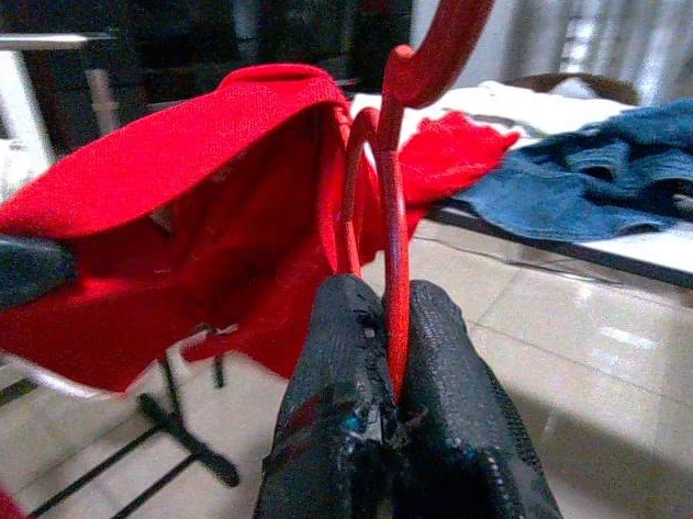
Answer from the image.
(1) Give the depth of point (505, 234) relative to the camera. Answer in cm. A rough figure will do. Don't use digits.
Solution: Fifty centimetres.
(2) What's the z-distance of point (626, 126) from the camera? Answer in cm. A rough figure will do. Don't use digits.
Solution: Fifty-four centimetres.
(3) camera to point (539, 126) distance pls
Answer in cm. A rough figure will do. Don't use digits.
Solution: Seventy-two centimetres.
